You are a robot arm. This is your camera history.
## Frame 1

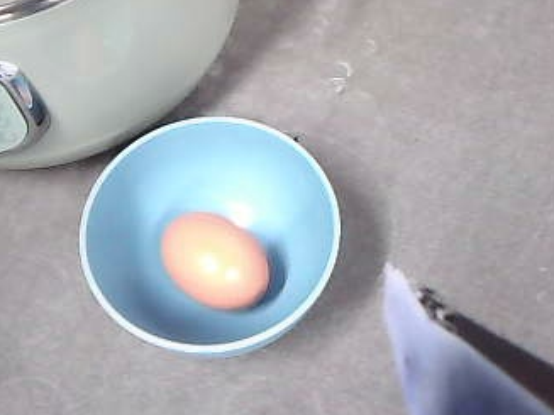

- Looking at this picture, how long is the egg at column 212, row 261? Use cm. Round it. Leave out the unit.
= 6
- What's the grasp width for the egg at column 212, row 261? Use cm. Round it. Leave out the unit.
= 4
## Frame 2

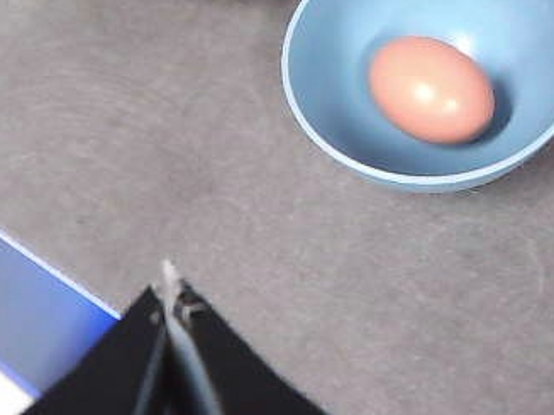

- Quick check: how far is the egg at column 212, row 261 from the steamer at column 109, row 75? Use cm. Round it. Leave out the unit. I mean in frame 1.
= 10
